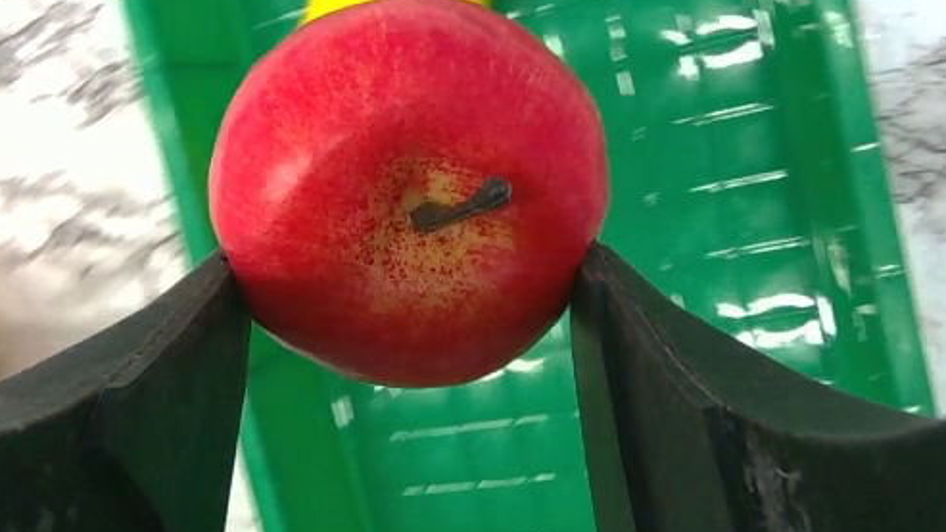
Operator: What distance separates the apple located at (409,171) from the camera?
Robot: About 4.8 in.
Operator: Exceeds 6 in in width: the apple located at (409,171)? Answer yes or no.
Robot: No.
